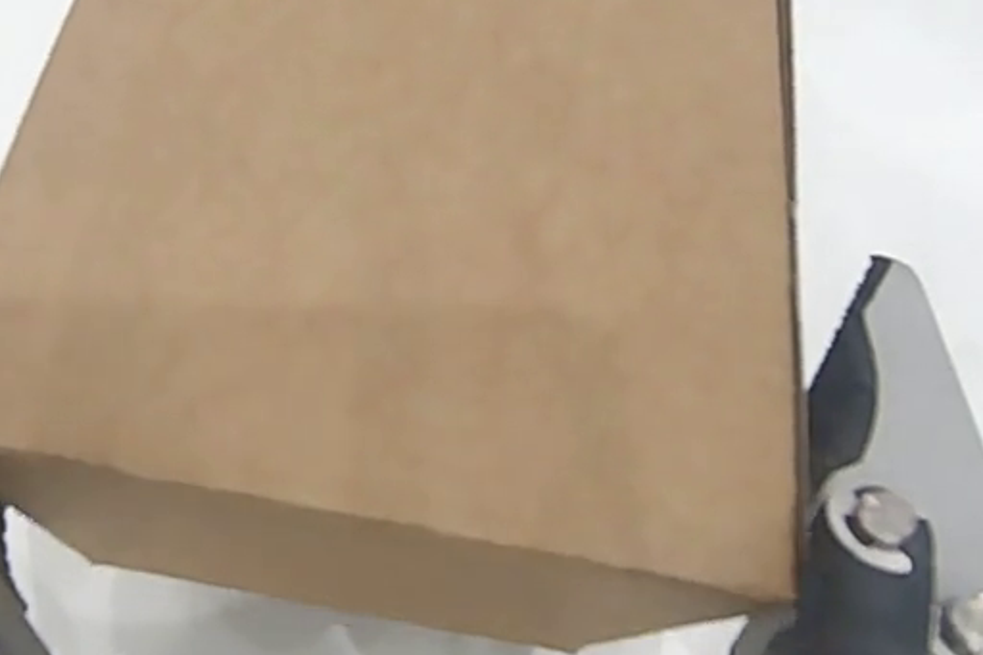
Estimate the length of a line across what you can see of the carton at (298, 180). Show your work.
Physical size ≈ 8.5 cm
Edges: (20, 125), (796, 279)
Size in pixels = √((796 - 20)² + (279 - 125)²) = 791 px
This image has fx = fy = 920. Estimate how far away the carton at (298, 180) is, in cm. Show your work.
Depth = focal length × physical size / size in pixels = 920 × 8.5 / 791 = 9.9 cm
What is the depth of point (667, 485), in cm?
8.8
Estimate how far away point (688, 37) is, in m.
0.109
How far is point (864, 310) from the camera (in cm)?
10.4
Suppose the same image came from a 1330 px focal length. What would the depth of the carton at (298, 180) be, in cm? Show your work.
Depth = focal length × physical size / size in pixels = 1330 × 8.5 / 791 = 14.3 cm
